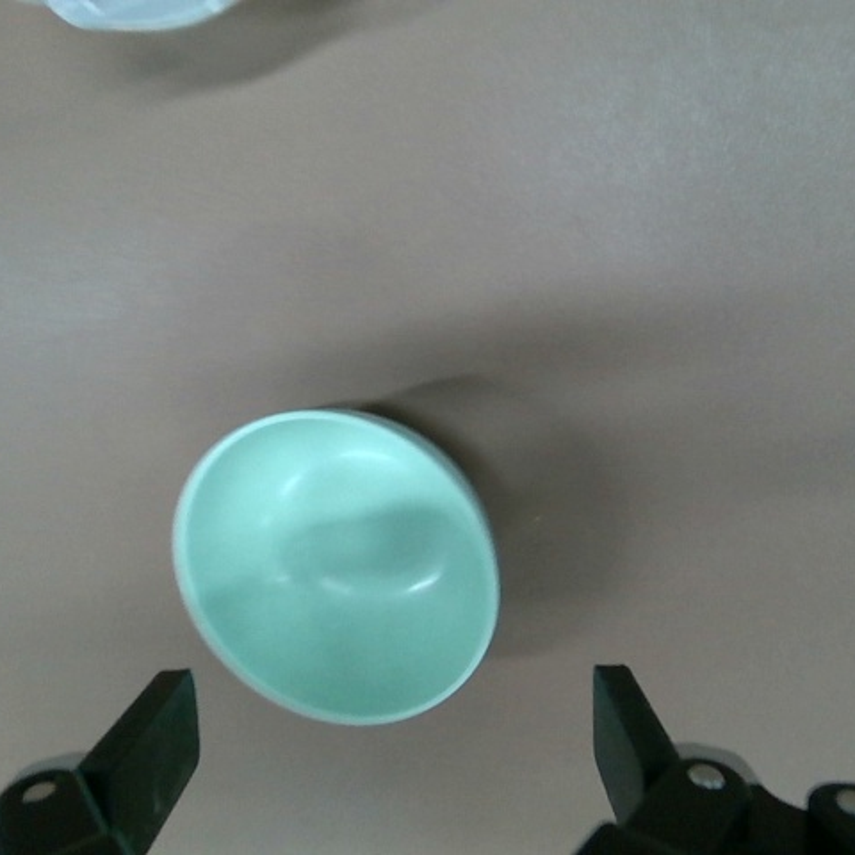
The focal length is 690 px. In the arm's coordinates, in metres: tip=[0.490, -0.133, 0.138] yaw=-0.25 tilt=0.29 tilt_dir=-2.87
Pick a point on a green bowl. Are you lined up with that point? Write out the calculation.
Green bowl: pixel (339, 579)
Spot straight below the gripper: (475, 524)
Error right in the picture ~ -0.072 m
Error up in the picture ~ -0.050 m
Picture right, in the arm's axes = (cos(yaw), sin(yaw)) = (cos(-0.25), sin(-0.25)) = (0.969, -0.247)
Picture up, in the arm's axes = (-sin(yaw), cos(yaw)) = (0.247, 0.969)
Move = error right * picture right + error up * picture up = -0.072 * (0.969, -0.247) + (-0.050) * (0.247, 0.969) = (-0.082, -0.031) m
New position = tip + move = (0.490, -0.133) + (-0.082, -0.031) = (0.408, -0.164) m
Distance to move = sqrt((-0.082)**2 + (-0.031)**2) = 0.088 m
Lined up (within 0.02 m)? 0.088 >= 0.02, so no
